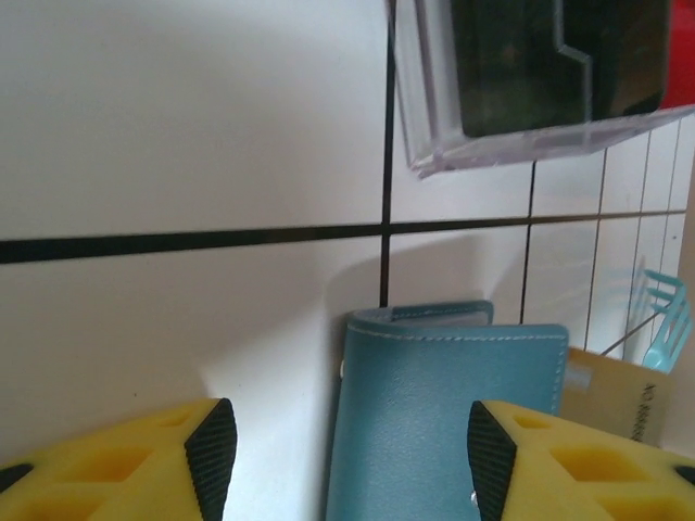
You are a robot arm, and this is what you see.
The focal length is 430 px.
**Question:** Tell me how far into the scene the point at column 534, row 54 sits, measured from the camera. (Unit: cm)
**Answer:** That's 11.7 cm.

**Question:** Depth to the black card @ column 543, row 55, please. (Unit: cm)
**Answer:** I'd say 11.5 cm.

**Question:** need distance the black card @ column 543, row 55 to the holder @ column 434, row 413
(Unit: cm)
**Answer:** 10.2 cm or so.

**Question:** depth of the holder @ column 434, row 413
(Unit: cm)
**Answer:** Maybe 11.7 cm.

